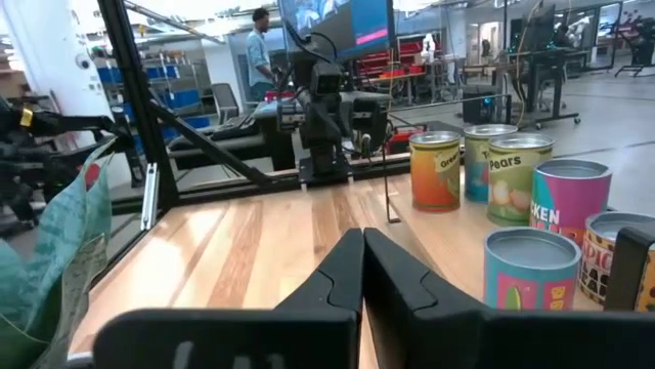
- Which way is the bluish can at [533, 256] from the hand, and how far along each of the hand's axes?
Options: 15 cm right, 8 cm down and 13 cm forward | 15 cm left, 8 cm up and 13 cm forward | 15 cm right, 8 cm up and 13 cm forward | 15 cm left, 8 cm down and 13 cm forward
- 15 cm right, 8 cm down and 13 cm forward
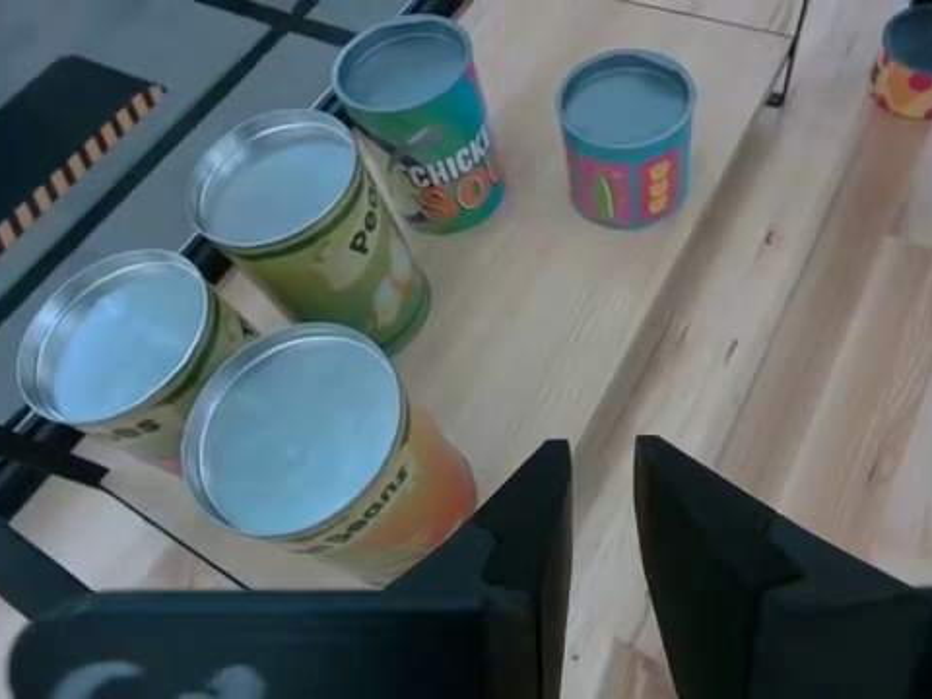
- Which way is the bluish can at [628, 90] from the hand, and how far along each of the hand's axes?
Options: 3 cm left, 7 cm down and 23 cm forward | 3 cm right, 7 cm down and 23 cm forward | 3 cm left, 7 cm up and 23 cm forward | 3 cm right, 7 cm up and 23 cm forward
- 3 cm right, 7 cm up and 23 cm forward
